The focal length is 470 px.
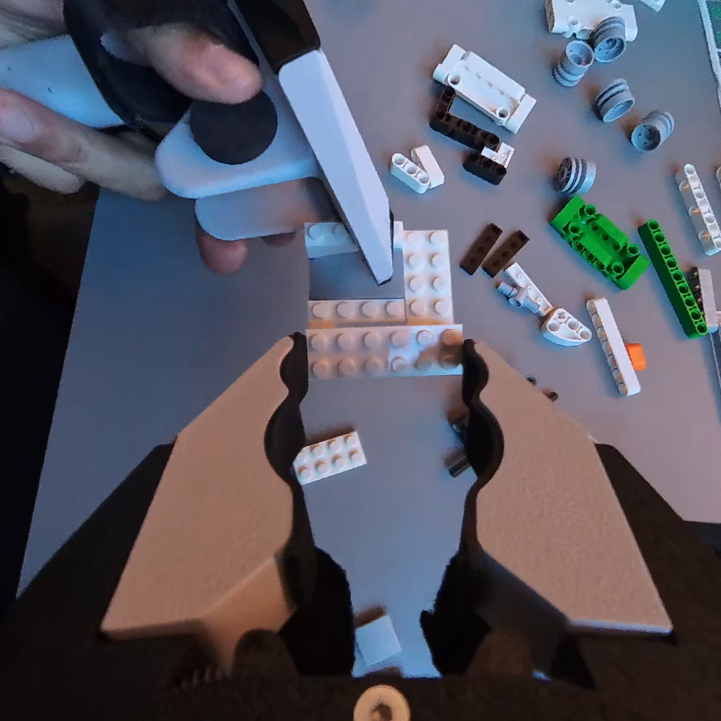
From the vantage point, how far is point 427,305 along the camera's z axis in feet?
0.517

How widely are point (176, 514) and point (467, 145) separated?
0.257 m

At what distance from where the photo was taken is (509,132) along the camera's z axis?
0.905ft

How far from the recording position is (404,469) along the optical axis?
22.1 centimetres

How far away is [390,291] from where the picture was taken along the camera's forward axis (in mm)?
158

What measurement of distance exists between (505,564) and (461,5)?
0.333m

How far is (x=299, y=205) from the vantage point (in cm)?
18.0

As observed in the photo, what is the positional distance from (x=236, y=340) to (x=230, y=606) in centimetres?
17.4

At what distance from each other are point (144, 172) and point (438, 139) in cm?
15.7

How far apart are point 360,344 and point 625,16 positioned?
0.304 m

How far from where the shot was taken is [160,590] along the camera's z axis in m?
0.066

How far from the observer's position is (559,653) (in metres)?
0.060

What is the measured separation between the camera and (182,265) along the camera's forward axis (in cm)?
23.3

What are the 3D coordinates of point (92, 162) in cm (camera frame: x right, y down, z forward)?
(-9.3, -6.8, 17.6)

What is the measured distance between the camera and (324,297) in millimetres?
160

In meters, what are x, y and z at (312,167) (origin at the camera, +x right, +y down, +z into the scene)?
(-0.014, -0.058, 0.147)

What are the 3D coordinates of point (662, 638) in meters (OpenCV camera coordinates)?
(0.039, 0.036, 0.056)
